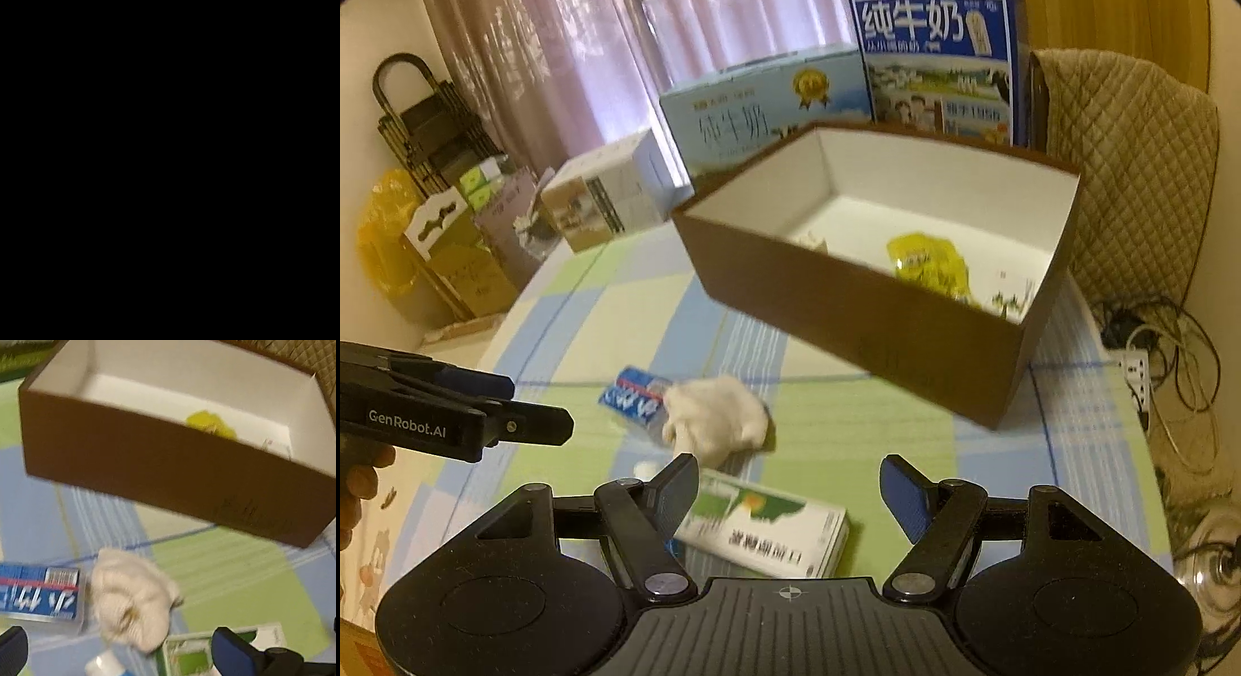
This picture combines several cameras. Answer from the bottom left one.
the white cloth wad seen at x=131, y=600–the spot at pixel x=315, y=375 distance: 0.422 meters
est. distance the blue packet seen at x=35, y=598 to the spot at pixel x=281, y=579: 0.255 meters
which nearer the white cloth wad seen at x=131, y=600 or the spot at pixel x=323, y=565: the white cloth wad seen at x=131, y=600
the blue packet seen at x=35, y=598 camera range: 0.266 meters
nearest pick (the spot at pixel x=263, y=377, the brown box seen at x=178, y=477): the brown box seen at x=178, y=477
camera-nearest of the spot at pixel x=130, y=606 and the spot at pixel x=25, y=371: the spot at pixel x=130, y=606
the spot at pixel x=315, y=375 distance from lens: 0.470 meters
